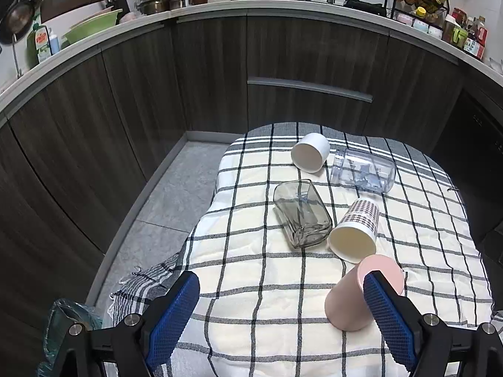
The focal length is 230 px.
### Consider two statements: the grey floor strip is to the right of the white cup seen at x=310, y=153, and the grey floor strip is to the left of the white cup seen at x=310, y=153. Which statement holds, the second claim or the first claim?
The second claim

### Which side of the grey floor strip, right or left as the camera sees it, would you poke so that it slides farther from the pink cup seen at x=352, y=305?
Right

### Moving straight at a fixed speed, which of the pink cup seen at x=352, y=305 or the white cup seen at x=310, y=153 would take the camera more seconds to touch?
The white cup

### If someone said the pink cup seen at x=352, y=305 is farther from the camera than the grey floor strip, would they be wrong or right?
Wrong

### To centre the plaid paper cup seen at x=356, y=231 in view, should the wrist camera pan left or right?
Right

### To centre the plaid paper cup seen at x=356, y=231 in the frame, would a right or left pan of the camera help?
Right

